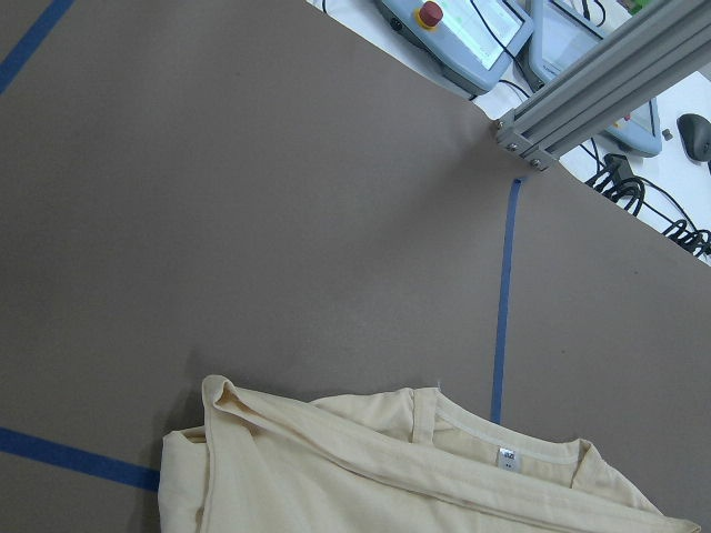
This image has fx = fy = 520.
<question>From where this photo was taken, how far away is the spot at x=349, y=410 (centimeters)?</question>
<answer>34</answer>
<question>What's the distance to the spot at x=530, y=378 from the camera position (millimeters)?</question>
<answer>435</answer>
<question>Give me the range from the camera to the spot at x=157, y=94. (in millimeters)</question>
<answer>352</answer>
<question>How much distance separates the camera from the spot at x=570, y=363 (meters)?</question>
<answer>0.47</answer>
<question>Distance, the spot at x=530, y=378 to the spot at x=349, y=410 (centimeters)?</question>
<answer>18</answer>
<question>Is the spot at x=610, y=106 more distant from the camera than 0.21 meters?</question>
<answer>yes</answer>
